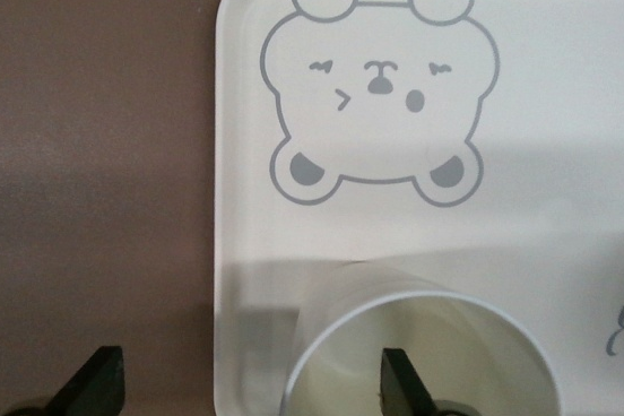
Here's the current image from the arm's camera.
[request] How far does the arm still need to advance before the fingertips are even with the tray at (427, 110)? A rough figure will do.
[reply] 4 cm forward.
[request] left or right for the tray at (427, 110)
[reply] Right, judging by the image.
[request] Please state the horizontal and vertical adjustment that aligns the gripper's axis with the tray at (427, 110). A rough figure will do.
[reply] It's 8 cm right and 10 cm up.
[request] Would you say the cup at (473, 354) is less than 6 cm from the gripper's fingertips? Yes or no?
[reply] No.
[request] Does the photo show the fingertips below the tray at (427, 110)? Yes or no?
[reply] Yes.
